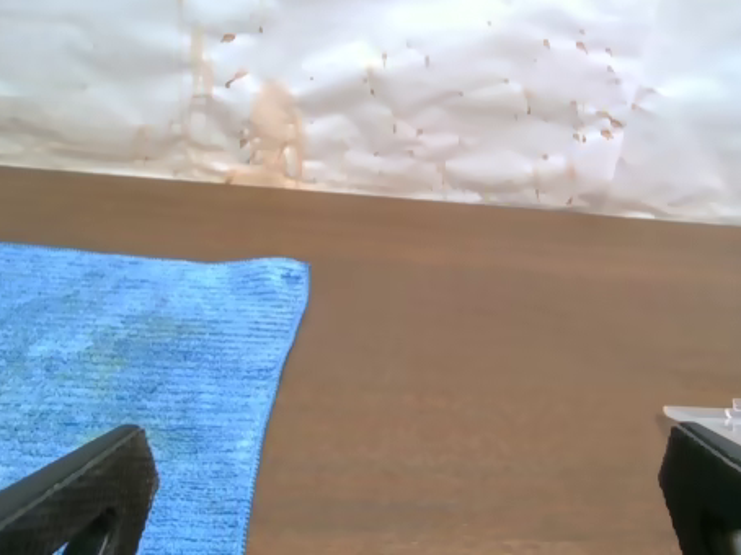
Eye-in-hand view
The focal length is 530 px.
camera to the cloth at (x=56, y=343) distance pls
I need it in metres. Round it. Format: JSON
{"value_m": 0.35}
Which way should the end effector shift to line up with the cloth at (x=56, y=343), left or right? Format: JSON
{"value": "left"}
